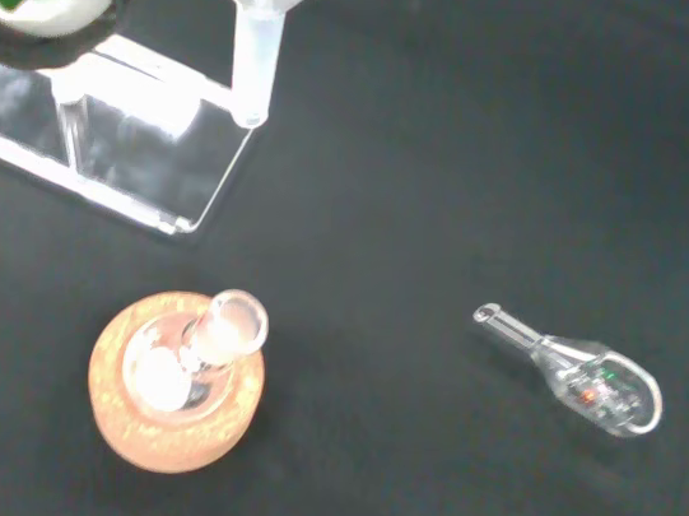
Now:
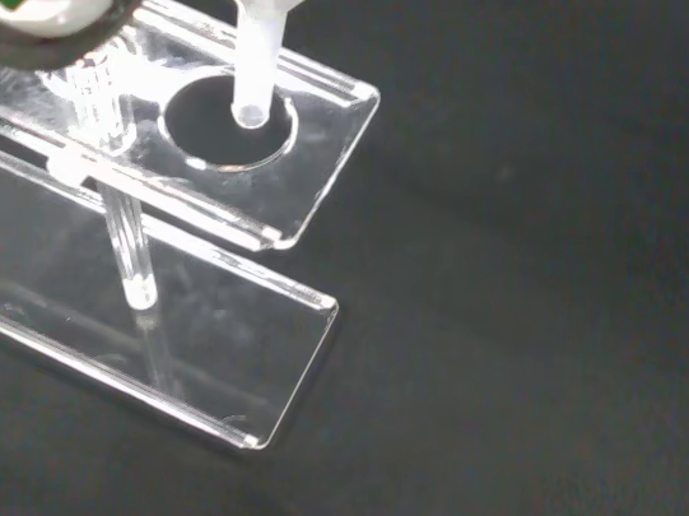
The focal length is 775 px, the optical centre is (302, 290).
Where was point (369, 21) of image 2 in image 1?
out of view
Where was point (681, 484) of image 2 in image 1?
[558, 265]
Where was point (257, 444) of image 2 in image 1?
[185, 229]
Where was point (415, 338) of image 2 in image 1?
[329, 144]
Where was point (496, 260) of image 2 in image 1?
[401, 80]
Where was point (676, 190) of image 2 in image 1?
[559, 28]
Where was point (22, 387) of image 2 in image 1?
out of view
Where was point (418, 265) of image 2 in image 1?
[331, 82]
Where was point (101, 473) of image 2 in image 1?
[34, 250]
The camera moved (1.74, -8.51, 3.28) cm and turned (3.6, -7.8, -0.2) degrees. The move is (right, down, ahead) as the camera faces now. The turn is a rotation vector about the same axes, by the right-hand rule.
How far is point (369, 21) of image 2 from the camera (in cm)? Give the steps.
Same point in image 1: out of view, so can't triangulate
Estimated depth ≈ 55.5 cm
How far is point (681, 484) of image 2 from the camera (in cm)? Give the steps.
Same point in image 1: (558, 265)
Lens distortion: small
With the camera's turn undone = (558, 265) rotated by (-3.6, 7.8, 0.2) degrees = (681, 315)
Disparity in y = 315 − 484 = -169 px
Pixels from centre = 315 − 290 = 25 px
Depth = (focal length × move down − pixels from centre × move ahead) ÷ disparity = (775 × (-8.51) − 25 × 3.28) ÷ (-169) = (-6595.25 − 82) ÷ (-169) = -6677.25 ÷ (-169) = 39.5 cm
